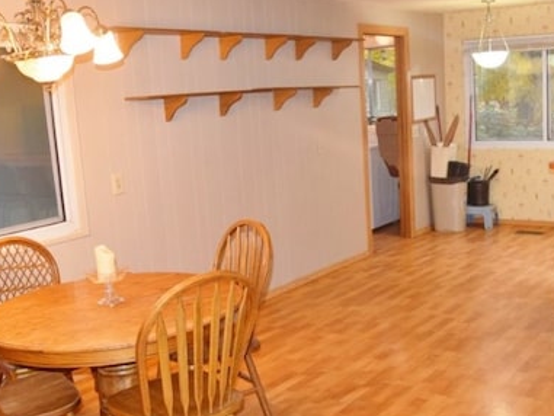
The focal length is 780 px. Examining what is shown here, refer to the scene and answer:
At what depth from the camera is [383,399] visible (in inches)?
146

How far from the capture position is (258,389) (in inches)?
136

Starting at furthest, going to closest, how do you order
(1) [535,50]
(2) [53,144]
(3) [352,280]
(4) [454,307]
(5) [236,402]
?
(1) [535,50]
(3) [352,280]
(4) [454,307]
(2) [53,144]
(5) [236,402]

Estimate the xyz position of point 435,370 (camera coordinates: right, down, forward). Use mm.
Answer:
(841, 861, 4046)

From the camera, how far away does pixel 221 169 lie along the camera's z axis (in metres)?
5.37

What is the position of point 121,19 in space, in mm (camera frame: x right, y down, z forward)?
(-894, -1085, 4603)

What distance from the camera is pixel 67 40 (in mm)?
2674

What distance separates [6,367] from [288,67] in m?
3.32

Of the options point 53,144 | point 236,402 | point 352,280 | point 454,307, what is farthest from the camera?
point 352,280

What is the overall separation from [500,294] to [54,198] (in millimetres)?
3092

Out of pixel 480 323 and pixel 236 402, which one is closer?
pixel 236 402

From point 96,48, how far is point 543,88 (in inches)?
236

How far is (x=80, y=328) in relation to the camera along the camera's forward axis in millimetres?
2837

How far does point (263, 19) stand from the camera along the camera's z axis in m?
5.69

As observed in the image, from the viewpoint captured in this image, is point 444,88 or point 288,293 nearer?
point 288,293

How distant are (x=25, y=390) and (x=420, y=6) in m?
5.52

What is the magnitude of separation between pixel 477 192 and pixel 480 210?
0.62 ft

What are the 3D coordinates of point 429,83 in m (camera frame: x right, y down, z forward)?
(1.58, -1.29, 8.01)

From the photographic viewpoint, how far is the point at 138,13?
4.73 meters

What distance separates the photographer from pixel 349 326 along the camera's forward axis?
195 inches

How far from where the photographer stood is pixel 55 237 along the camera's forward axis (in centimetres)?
424

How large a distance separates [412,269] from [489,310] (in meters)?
1.34

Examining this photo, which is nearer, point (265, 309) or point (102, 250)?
point (102, 250)
